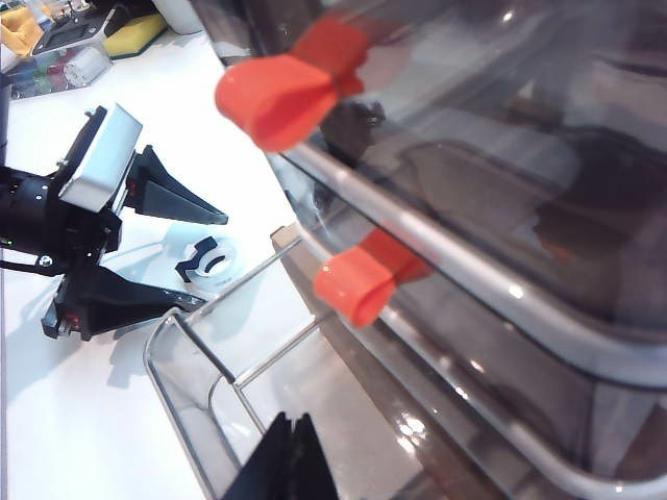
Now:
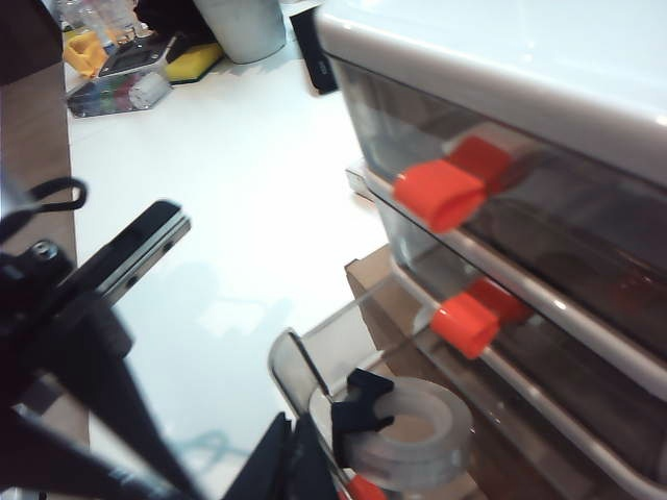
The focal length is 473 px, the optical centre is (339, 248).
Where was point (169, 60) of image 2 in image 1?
[108, 34]
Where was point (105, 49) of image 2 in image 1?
[40, 26]
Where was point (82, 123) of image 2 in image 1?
[17, 105]
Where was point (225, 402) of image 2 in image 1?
[155, 395]
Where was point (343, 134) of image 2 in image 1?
hidden
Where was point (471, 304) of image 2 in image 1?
[363, 260]
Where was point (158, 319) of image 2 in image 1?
hidden
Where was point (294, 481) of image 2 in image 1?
on the gripper
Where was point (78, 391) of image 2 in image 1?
out of view
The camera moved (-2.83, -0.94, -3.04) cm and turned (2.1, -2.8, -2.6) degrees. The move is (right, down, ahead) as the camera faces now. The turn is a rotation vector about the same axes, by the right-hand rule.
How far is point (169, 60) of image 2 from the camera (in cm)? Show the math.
In image 1: (108, 34)
Lens distortion: small
Without the rotation = (108, 34) rotated by (-2.1, 2.8, 2.6) degrees = (148, 50)
Parallax in x = 148 - 169 = -21 px
Pixels from centre = 148 - 339 = -191 px
Depth = (focal length · move right - pixels from centre · move ahead) / parallax = (473 · (-2.83) - (-191) · (-3.04)) / (-21) = (-1338.59 - 580.64) / (-21) = -1919.23 / (-21) = 91.4 cm
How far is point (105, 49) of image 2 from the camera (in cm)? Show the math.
In image 1: (40, 26)
Lens distortion: small
Without the rotation = (40, 26) rotated by (-2.1, 2.8, 2.6) degrees = (85, 41)
Parallax in x = 85 - 105 = -20 px
Pixels from centre = 85 - 339 = -254 px
Depth = (focal length · move right - pixels from centre · move ahead) / parallax = (473 · (-2.83) - (-254) · (-3.04)) / (-20) = (-1338.59 - 772.16) / (-20) = -2110.75 / (-20) = 105.5 cm
